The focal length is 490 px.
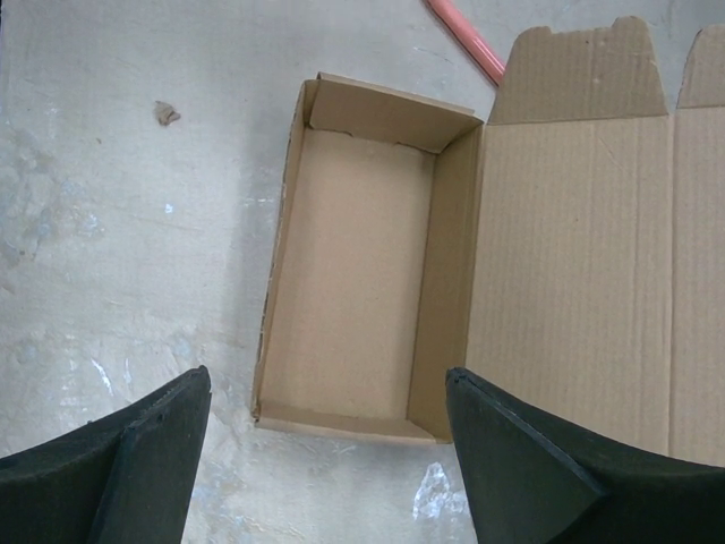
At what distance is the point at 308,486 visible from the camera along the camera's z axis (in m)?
0.27

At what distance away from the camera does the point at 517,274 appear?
254mm

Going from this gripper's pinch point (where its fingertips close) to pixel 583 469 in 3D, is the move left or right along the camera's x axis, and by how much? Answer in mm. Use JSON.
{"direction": "right", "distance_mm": 41}

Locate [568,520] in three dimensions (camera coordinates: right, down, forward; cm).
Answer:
(3.1, 3.7, 7.5)

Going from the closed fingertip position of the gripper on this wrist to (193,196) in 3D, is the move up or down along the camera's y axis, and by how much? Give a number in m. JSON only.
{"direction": "up", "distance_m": 0.073}

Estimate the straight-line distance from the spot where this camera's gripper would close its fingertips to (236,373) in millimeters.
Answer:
144

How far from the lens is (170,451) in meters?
0.11

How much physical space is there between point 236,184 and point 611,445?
0.829ft

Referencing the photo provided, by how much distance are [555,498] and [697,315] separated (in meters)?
0.19

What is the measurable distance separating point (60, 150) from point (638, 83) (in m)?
0.31

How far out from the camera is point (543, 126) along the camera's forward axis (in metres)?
0.27

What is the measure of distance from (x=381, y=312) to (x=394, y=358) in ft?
0.10

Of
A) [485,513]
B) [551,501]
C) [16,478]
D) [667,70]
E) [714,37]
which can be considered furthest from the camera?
[667,70]

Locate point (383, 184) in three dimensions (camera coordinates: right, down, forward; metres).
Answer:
(0.013, -0.055, 0.312)

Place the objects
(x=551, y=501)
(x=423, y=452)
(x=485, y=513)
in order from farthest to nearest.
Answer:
(x=423, y=452) → (x=485, y=513) → (x=551, y=501)

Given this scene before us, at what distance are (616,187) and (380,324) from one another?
14.5 centimetres

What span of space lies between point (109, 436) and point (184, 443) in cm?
3.4

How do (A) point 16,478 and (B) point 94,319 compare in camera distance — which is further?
(B) point 94,319

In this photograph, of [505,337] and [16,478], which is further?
[505,337]

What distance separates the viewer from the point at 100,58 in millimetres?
286

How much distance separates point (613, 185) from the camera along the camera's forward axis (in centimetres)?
25.0

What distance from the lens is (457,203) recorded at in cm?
29.0

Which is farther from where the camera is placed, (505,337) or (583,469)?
(505,337)

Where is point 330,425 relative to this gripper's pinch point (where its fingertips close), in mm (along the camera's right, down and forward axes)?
(-6, 47, 91)

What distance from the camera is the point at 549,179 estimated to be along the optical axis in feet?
0.86

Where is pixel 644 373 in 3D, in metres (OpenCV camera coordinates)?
(0.126, 0.045, 0.225)

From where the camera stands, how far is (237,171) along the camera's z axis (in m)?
0.29
